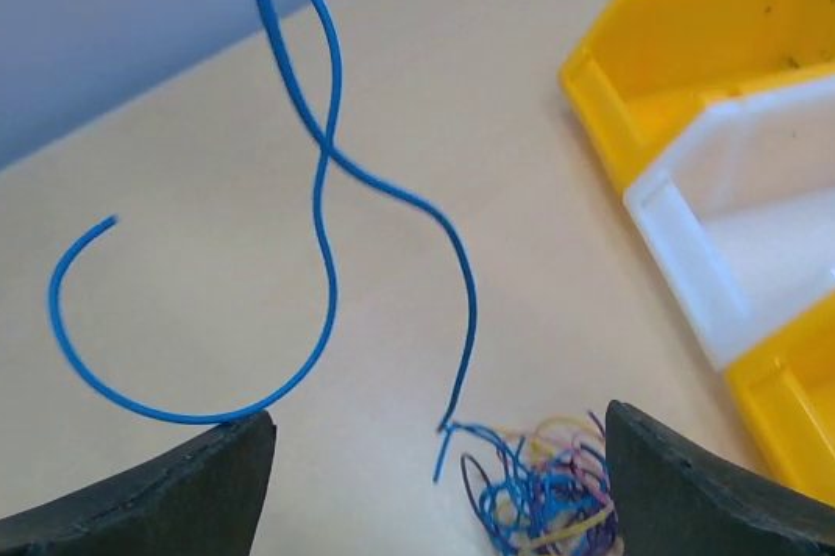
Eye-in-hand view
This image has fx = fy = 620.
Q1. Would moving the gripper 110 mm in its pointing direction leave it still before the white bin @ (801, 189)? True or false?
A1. true

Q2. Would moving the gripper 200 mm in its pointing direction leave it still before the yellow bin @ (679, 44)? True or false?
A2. true

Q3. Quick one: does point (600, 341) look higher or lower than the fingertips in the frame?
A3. higher

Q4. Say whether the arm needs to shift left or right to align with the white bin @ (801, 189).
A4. right

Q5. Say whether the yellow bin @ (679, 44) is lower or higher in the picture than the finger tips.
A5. higher

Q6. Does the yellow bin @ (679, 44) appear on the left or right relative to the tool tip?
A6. right

